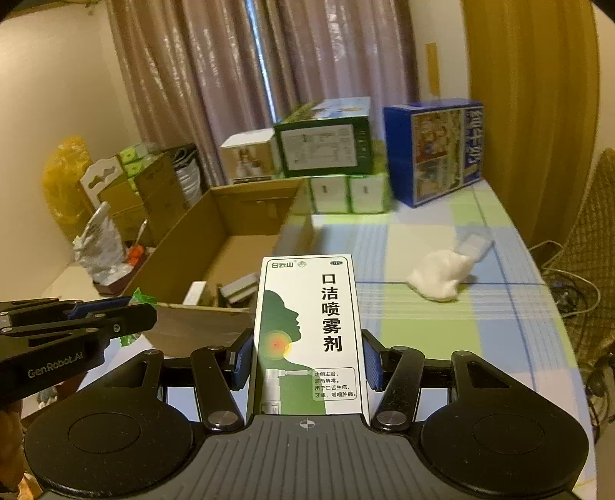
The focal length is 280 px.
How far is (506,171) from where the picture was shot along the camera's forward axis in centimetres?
69.2

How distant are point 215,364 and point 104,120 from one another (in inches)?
85.66

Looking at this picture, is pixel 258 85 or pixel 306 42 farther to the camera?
pixel 258 85

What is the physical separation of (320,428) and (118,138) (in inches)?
89.02

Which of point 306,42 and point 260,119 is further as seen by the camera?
point 260,119

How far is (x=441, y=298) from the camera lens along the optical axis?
414mm

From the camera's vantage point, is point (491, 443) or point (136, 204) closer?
point (491, 443)

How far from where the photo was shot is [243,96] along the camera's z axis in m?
1.443

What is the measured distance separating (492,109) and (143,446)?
2.980 feet

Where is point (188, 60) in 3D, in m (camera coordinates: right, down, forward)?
(-0.707, -1.235, 1.294)

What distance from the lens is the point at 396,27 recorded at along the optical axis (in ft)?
3.382

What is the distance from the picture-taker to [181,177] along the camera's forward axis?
1.521 metres

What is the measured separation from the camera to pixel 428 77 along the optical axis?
2.969 feet

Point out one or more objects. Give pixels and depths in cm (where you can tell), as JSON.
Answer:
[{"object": "checked tablecloth", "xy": [422, 327], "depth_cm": 39.2}, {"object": "white crumpled cloth", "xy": [439, 275], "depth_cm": 41.2}, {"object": "white-and-green spray carton", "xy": [308, 327], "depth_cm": 13.2}, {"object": "green packet", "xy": [140, 300]}]

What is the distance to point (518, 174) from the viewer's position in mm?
684

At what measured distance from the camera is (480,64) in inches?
20.33

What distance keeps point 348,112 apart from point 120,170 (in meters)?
1.469

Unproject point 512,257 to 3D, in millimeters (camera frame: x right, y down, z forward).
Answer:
(399, -17, 454)
